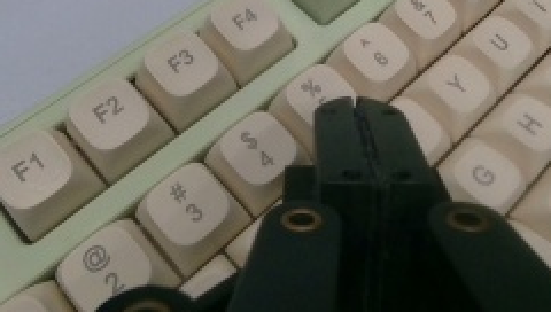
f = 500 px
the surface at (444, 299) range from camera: 6.4 centimeters
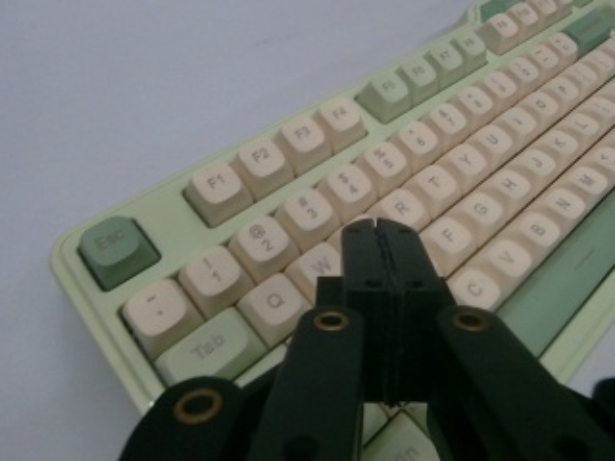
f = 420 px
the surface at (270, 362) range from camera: 12.1 centimeters
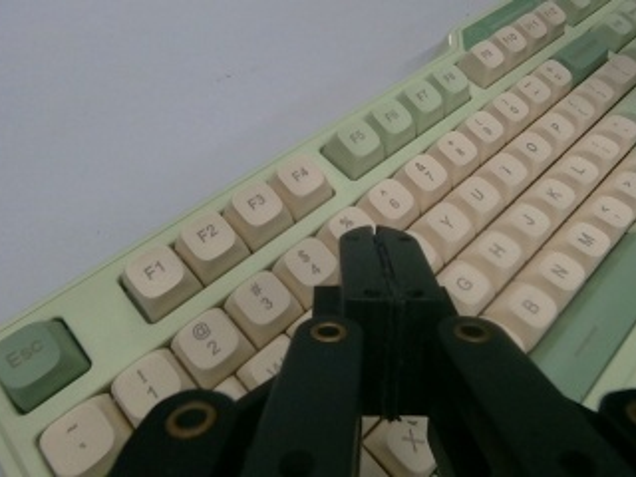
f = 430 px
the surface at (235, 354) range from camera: 12.1 centimeters
